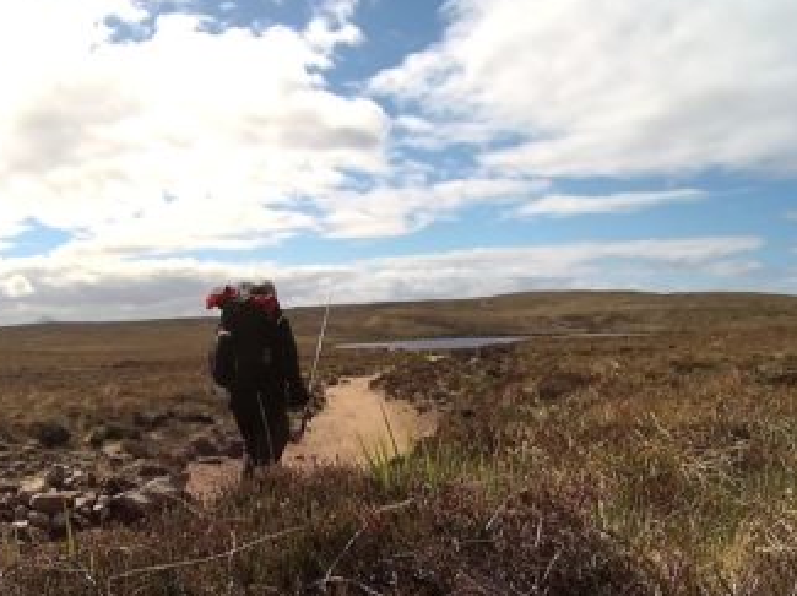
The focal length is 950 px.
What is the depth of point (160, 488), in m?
7.684
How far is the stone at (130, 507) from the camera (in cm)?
746.7
